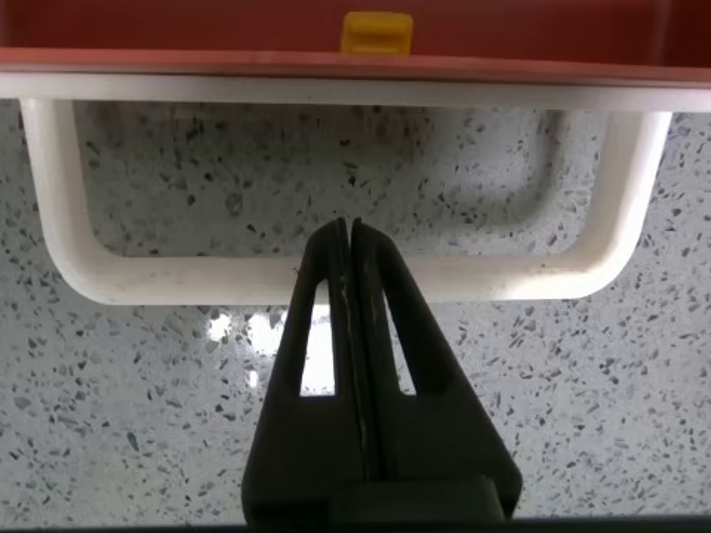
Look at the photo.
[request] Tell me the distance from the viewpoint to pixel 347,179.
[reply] about 12.9 centimeters
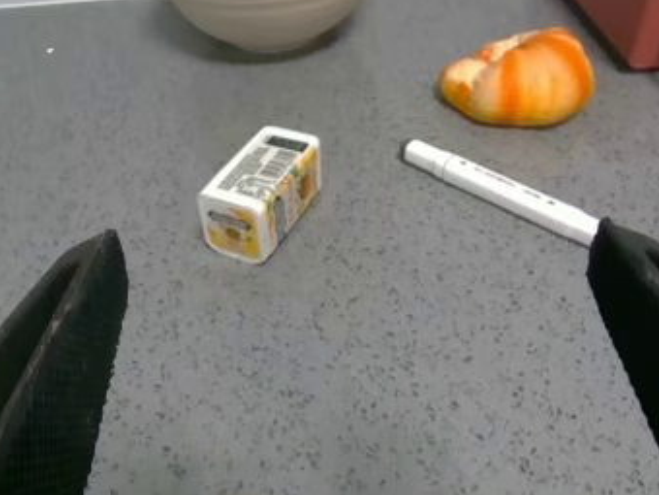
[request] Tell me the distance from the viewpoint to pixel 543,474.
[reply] about 26.6 centimeters
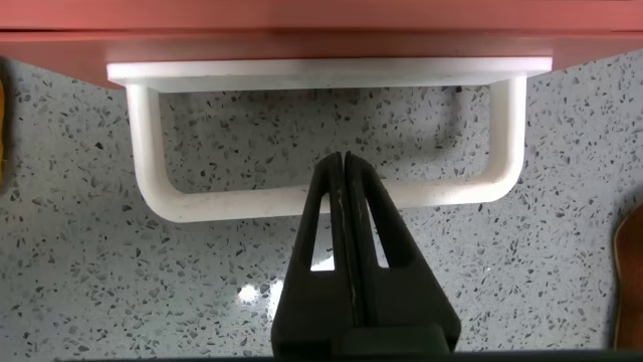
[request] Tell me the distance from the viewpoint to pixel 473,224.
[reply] about 17.6 centimeters
